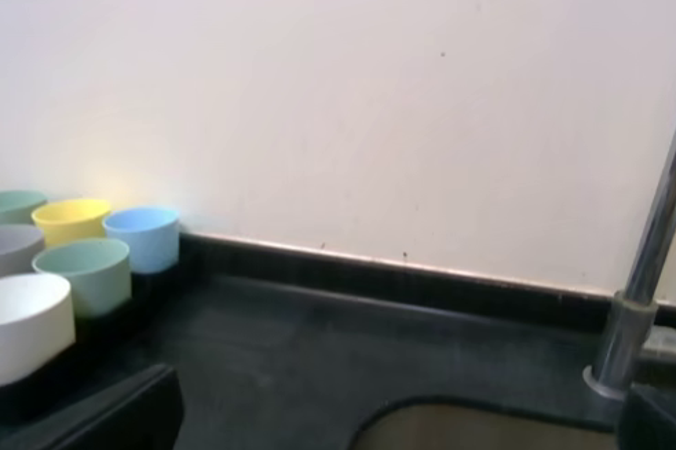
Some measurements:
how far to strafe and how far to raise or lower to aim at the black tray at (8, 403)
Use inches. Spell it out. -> twelve inches to the left and eight inches down
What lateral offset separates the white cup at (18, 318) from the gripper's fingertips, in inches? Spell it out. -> eleven inches to the left
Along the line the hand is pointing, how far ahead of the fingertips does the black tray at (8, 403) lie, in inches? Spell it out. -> six inches
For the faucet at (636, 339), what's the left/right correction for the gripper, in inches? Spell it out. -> eight inches to the right
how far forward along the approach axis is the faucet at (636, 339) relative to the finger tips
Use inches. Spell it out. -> nine inches
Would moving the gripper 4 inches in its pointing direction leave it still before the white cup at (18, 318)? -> yep
